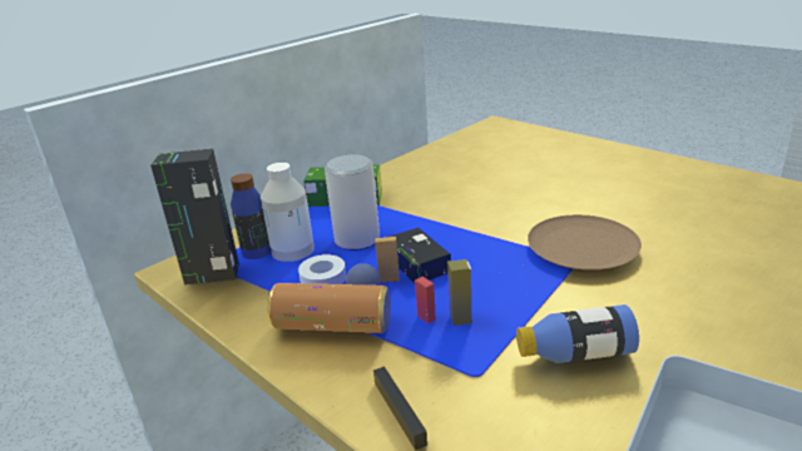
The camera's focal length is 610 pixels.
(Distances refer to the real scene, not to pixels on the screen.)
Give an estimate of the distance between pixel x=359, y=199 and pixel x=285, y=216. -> 10.1 cm.
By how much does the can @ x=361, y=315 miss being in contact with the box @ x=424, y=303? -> 3.0 cm.
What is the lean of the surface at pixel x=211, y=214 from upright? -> 0°.
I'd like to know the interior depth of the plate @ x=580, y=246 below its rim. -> 0.9 cm.
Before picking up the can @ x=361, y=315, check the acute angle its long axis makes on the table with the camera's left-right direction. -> 9°.
